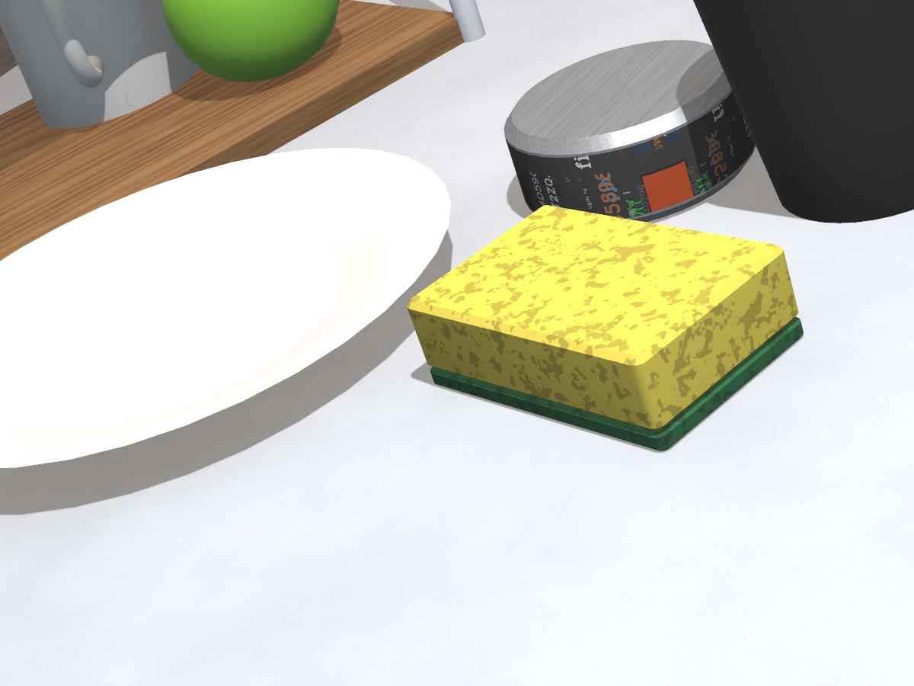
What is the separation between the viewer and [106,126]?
2.789 ft

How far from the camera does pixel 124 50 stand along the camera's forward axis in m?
0.847

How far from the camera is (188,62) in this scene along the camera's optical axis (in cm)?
87.6

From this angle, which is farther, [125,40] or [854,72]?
[125,40]

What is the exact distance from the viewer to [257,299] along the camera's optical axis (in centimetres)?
64.7

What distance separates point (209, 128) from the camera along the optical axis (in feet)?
2.635

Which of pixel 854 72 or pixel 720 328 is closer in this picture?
pixel 720 328

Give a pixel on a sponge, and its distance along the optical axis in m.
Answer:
[608, 322], 0.499 m

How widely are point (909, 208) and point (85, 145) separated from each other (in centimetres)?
41.5

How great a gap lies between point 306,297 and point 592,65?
0.443 ft

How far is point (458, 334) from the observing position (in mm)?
535

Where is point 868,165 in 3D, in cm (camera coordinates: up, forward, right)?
(5.5, 55.6, 12.6)

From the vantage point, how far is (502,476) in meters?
0.505

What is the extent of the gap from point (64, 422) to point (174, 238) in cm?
12.4

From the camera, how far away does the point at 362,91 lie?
2.652ft

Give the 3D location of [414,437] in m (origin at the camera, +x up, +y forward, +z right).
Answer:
(-0.028, 0.538, -0.013)

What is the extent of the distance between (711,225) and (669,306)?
110 millimetres

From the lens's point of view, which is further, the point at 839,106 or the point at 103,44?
the point at 103,44
